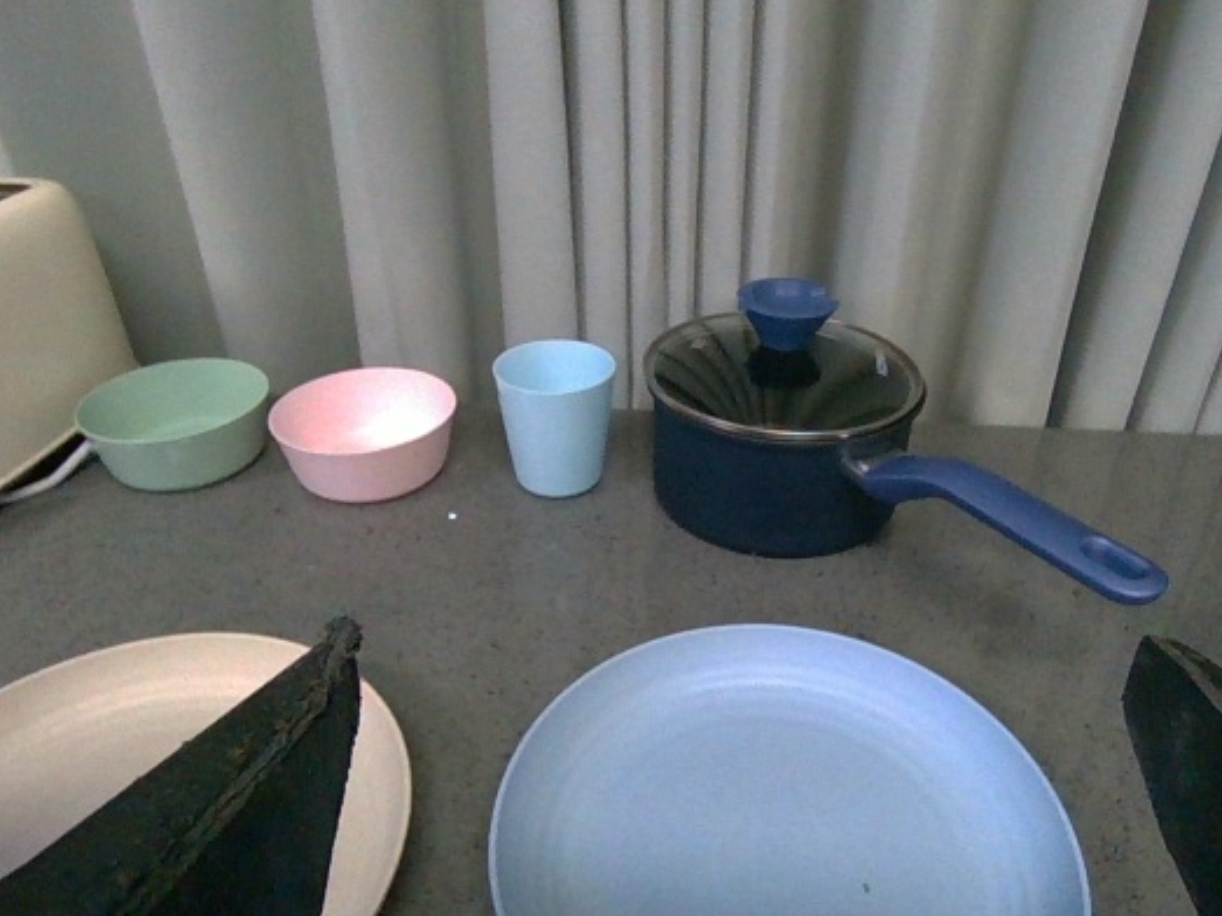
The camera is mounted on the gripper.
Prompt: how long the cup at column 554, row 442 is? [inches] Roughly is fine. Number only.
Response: 4

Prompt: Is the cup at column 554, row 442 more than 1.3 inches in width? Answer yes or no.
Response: Yes

